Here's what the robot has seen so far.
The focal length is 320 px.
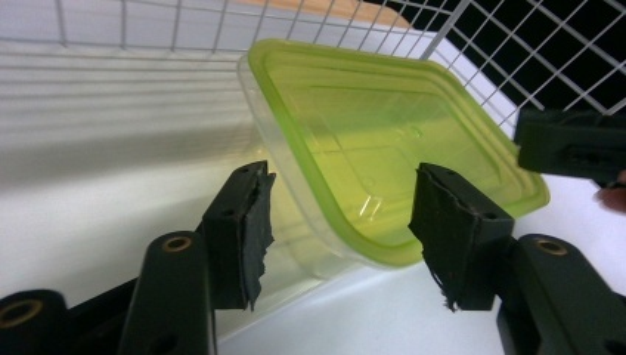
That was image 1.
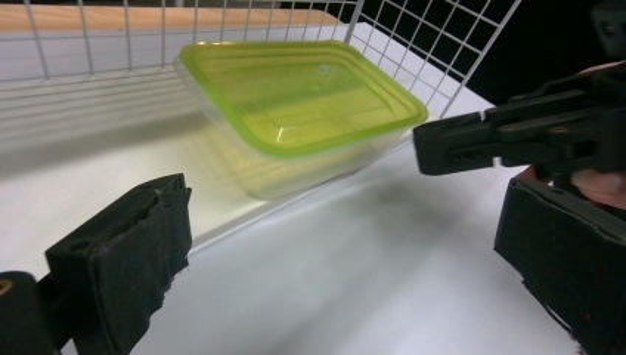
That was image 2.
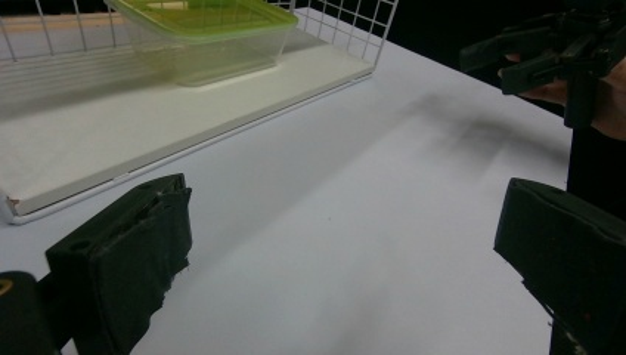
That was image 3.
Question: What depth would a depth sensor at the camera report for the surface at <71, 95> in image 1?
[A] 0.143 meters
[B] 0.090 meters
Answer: [A]

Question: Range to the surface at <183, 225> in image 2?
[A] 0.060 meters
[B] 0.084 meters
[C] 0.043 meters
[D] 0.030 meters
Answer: [B]

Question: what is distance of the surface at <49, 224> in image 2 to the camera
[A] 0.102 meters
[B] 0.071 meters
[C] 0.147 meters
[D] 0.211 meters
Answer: [C]

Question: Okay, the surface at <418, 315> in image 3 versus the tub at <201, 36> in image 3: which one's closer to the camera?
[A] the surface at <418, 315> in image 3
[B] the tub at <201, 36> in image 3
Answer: [A]

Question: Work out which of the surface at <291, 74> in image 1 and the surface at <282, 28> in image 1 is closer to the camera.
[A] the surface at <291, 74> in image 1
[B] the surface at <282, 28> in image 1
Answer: [A]

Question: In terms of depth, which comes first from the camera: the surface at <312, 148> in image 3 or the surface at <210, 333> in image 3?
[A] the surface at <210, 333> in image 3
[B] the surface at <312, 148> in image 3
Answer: [A]

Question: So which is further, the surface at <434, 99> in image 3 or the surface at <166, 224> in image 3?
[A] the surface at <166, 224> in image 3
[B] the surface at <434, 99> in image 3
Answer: [B]

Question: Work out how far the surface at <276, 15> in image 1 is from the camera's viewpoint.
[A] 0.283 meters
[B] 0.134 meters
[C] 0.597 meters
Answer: [A]

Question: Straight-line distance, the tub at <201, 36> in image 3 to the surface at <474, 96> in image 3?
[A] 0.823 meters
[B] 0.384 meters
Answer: [B]

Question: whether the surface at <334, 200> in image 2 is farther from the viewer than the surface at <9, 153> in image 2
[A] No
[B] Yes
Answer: [B]

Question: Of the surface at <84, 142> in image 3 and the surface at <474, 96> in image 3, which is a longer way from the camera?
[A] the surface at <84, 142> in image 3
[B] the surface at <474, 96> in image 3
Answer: [B]

